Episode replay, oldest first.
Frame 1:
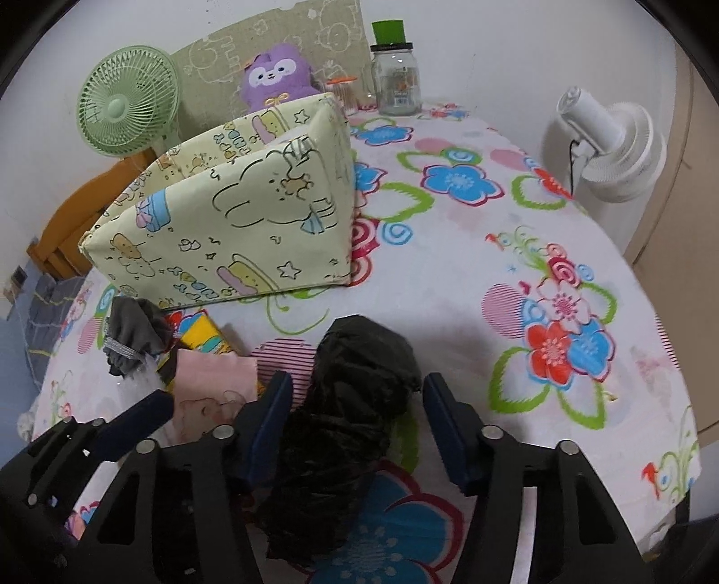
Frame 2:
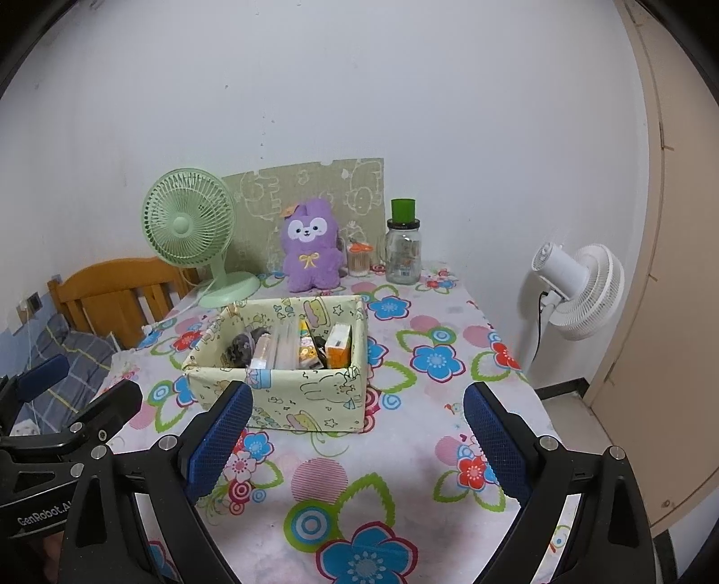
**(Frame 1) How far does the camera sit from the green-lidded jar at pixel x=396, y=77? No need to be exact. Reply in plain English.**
About 33 centimeters from the camera.

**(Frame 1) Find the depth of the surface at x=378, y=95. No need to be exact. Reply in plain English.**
Roughly 38 centimeters from the viewpoint.

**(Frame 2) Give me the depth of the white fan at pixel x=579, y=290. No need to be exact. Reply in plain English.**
55 centimeters or so.

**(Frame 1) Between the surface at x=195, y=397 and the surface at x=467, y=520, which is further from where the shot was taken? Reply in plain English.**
The surface at x=195, y=397, I'd say.

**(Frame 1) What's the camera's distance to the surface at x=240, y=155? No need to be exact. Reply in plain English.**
Approximately 23 centimeters.

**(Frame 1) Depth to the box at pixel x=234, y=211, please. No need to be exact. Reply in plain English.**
Roughly 12 centimeters.

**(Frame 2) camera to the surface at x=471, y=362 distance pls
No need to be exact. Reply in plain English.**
Somewhere near 38 centimeters.

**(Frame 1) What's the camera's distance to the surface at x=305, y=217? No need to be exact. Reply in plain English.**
It's 13 centimeters away.

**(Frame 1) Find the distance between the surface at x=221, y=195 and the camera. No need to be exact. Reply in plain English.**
It's about 11 centimeters away.

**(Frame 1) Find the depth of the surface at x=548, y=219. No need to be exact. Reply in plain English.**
Somewhere near 19 centimeters.

